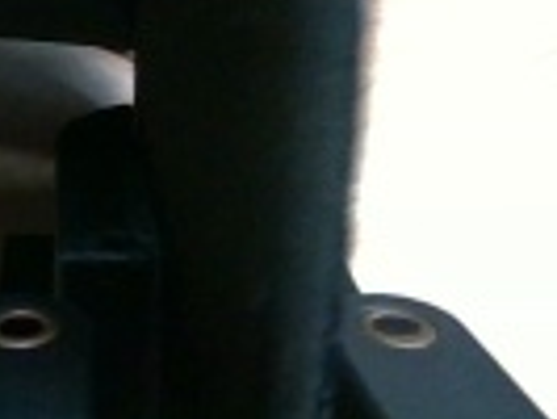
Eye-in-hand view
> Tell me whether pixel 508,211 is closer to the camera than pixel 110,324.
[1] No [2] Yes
[1]
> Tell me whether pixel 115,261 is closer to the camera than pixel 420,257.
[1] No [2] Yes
[2]
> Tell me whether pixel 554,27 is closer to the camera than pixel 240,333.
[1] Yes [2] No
[2]
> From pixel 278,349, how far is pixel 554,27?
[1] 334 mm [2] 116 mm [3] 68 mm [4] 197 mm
[1]
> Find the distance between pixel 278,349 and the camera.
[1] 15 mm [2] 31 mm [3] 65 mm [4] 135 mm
[3]
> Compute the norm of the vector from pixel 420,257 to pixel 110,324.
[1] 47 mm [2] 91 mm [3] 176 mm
[3]
